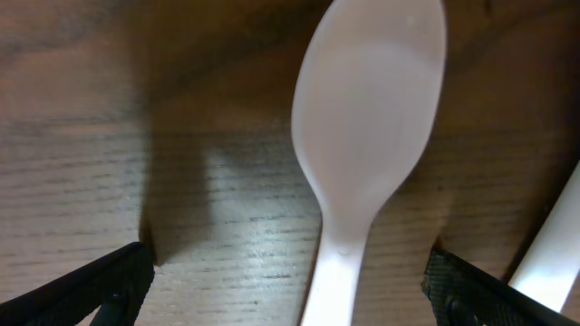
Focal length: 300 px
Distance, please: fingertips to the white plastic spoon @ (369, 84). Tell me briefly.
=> Distance from the claw tips to the white plastic spoon @ (369, 84) is estimated at 6.2 centimetres.
